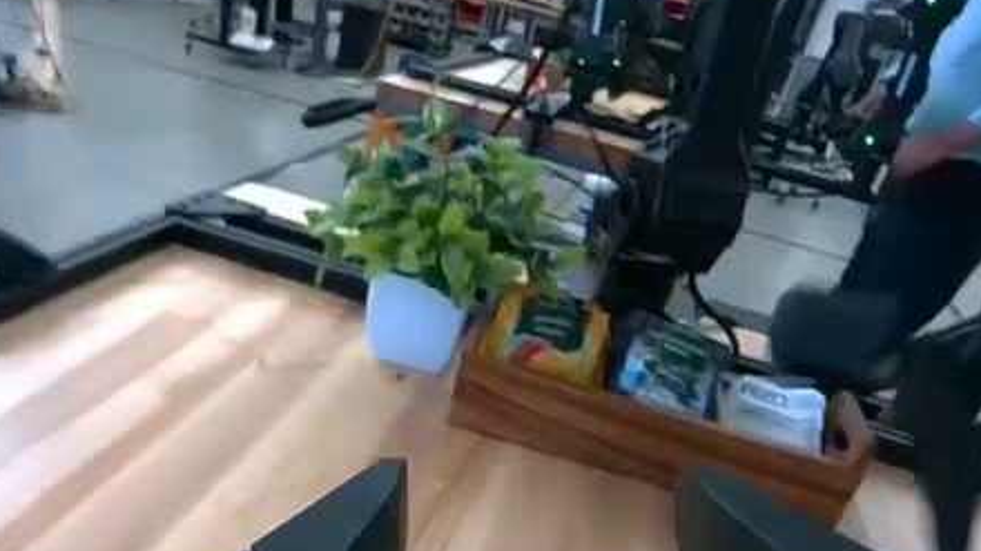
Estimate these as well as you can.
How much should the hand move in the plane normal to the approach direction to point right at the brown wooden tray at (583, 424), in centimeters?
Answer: Shift 4.3 centimeters right and 11.9 centimeters down.
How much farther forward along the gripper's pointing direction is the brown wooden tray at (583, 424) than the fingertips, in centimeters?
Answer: 29.6 centimeters or so.
